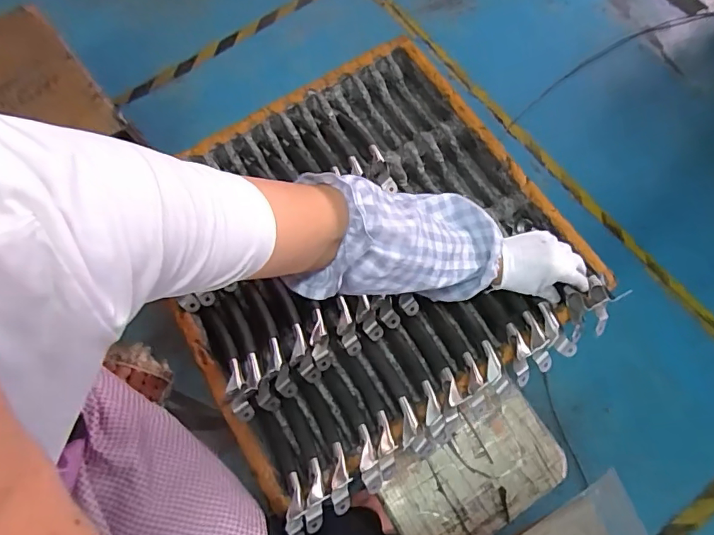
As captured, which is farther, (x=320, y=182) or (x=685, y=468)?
(x=685, y=468)

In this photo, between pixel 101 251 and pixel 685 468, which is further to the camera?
pixel 685 468

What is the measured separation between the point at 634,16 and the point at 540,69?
39.4cm

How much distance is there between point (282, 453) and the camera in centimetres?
63.8

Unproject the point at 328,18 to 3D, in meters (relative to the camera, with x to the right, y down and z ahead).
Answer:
(-0.086, -0.821, 1.606)

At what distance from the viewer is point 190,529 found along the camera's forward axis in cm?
49.2

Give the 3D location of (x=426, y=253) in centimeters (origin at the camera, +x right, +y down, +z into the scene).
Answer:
(7.1, -1.4, 47.4)

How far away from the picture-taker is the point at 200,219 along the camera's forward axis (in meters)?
0.277

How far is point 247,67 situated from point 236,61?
38 mm

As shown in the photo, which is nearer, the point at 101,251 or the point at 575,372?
the point at 101,251

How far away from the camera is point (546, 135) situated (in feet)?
5.065

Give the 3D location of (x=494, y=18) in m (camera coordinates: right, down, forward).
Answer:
(0.460, -0.829, 1.570)

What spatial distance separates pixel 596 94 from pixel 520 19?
13.85 inches

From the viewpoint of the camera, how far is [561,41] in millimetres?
1492

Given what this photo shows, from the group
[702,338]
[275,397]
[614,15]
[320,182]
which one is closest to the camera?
[320,182]

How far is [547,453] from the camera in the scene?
73.2 cm

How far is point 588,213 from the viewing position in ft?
4.234

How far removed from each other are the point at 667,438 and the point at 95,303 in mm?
1227

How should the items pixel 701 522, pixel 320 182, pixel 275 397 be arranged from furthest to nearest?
1. pixel 701 522
2. pixel 275 397
3. pixel 320 182

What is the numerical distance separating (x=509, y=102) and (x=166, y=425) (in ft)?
4.614

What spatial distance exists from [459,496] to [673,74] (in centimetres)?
147.3

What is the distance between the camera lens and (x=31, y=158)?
20.5cm

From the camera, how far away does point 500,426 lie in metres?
0.751
